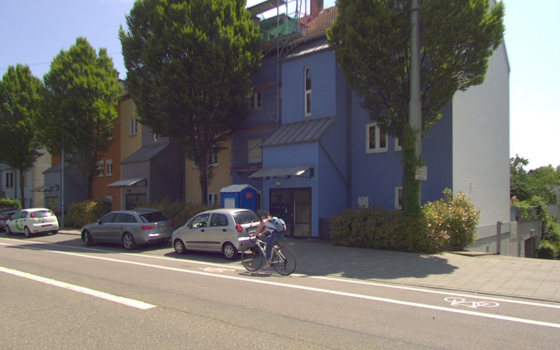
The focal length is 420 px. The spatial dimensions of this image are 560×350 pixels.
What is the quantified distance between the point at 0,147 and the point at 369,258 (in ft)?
103

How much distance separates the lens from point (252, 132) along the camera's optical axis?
72.8ft

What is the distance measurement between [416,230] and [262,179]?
7462 mm

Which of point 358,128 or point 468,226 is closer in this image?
point 468,226

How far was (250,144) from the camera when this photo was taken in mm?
22728

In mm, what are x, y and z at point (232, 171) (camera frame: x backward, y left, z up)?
(-22102, 2491, 187)

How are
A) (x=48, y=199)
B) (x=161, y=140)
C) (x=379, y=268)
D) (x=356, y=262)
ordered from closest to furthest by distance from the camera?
(x=379, y=268), (x=356, y=262), (x=161, y=140), (x=48, y=199)

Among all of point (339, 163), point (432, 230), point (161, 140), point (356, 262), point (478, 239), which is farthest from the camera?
point (161, 140)

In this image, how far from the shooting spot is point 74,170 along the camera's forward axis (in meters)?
31.4

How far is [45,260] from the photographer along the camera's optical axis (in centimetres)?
1139

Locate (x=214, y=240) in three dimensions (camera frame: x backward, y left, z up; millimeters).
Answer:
(-12998, 2066, -1993)

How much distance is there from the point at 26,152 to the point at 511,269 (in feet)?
115

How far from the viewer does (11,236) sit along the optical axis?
23.2 meters

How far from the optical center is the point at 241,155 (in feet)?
75.4

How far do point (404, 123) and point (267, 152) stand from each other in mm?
6072

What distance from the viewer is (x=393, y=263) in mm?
11841

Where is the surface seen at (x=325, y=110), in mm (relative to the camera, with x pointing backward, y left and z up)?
(-18833, -1903, 2697)

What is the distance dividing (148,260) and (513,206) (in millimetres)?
25003

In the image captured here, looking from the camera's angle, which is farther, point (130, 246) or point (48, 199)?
point (48, 199)

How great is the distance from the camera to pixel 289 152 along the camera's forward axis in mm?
18064

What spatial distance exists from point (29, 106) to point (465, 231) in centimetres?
3265

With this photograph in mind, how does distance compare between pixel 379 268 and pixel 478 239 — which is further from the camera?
pixel 478 239

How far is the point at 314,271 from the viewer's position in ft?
35.8
